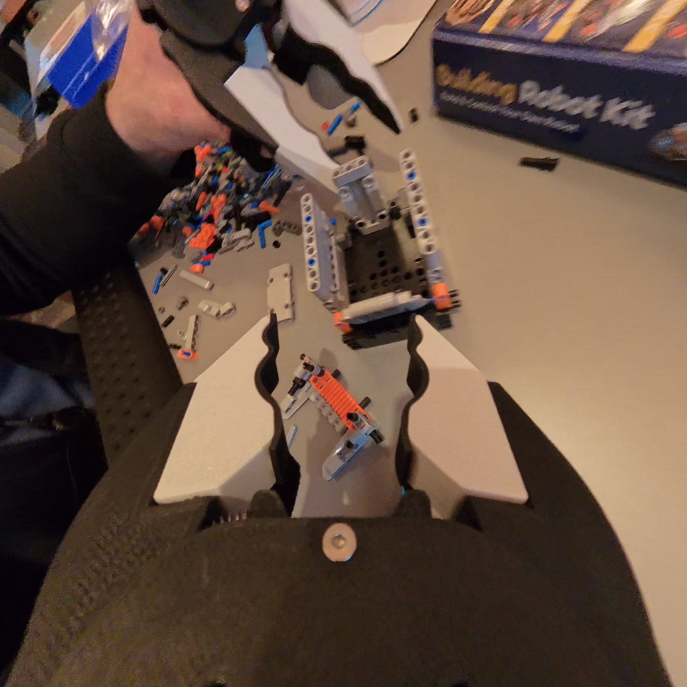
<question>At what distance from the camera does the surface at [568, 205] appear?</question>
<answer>approximately 19.0 cm</answer>
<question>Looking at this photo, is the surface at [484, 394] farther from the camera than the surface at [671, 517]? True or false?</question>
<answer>false</answer>
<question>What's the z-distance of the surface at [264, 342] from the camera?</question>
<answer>approximately 10.8 cm</answer>
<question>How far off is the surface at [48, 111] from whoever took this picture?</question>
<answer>approximately 65.4 cm</answer>
